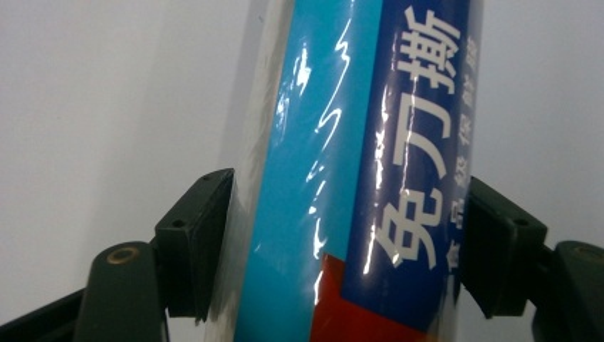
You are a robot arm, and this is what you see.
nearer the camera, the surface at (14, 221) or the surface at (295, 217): the surface at (295, 217)
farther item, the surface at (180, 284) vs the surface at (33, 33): the surface at (33, 33)
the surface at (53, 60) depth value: 153 mm
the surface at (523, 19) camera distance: 108 mm
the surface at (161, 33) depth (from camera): 141 mm
